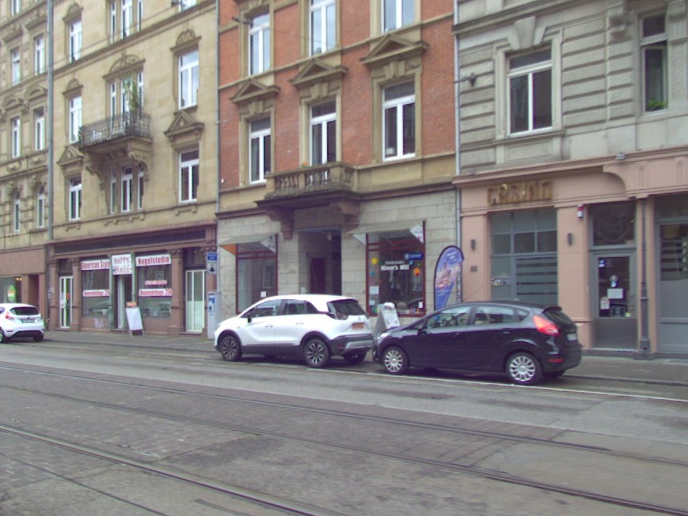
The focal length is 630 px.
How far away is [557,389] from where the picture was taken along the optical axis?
31.8 ft

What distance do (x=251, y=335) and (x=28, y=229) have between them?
799 inches

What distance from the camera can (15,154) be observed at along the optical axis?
3102 cm

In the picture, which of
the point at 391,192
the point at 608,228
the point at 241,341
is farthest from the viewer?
the point at 391,192

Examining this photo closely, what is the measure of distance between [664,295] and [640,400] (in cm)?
684

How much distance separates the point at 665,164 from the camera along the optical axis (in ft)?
47.3

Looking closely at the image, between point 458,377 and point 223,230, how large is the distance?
12.6 meters

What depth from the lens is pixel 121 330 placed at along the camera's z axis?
24.9 metres

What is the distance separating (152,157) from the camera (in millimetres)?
24516

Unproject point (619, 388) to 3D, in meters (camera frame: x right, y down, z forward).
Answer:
(3.94, 1.85, 9.69)

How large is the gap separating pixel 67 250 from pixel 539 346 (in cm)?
2308

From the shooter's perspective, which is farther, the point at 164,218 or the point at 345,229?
the point at 164,218

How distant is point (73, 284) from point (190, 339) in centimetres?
1136

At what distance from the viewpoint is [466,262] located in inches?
667

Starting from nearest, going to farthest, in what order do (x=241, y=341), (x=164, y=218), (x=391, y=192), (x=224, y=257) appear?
(x=241, y=341) < (x=391, y=192) < (x=224, y=257) < (x=164, y=218)

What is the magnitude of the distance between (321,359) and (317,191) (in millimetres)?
6042

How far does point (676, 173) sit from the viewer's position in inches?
563

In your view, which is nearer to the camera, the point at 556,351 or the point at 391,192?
the point at 556,351

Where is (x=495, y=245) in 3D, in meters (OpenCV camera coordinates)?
(3.99, -0.31, 17.68)

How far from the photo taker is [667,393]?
30.8ft

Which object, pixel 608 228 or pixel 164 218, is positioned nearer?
pixel 608 228

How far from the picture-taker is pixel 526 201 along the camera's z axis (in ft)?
53.8

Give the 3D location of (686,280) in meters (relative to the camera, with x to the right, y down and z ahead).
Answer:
(7.19, 0.49, 14.53)
